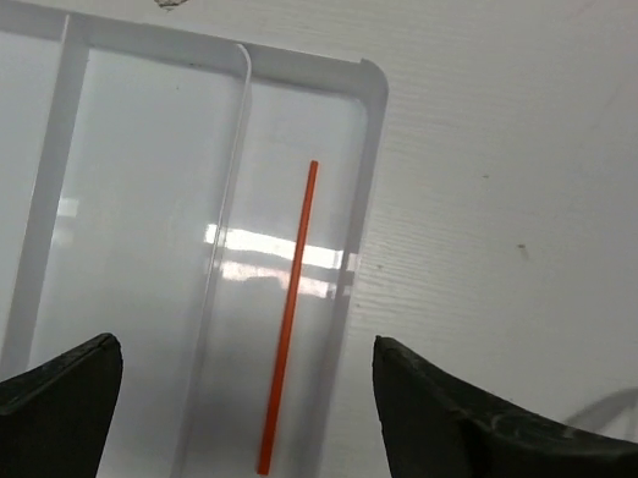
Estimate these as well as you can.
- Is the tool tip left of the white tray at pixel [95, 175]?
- nope
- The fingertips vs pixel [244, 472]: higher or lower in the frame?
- higher
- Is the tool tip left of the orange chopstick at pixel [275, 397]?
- yep
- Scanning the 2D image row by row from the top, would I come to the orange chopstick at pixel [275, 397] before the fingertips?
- nope
